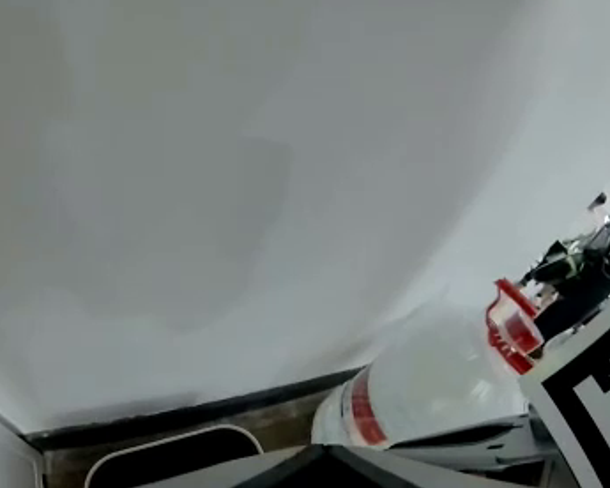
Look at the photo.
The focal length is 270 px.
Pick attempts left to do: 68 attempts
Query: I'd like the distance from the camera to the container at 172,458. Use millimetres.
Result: 261 mm
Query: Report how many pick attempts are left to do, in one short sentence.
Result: There are 68 pick attempts left to do.
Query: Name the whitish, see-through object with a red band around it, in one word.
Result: Bottle
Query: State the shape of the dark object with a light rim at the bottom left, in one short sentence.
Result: The visible part looks like a rectangle with rounded corners.
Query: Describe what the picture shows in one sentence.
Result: A tilted, whitish translucent bottle with red parts lies near a plain pale wall, with a black-and-white patterned marker at the right edge and a dark object with a light rim at the bottom.
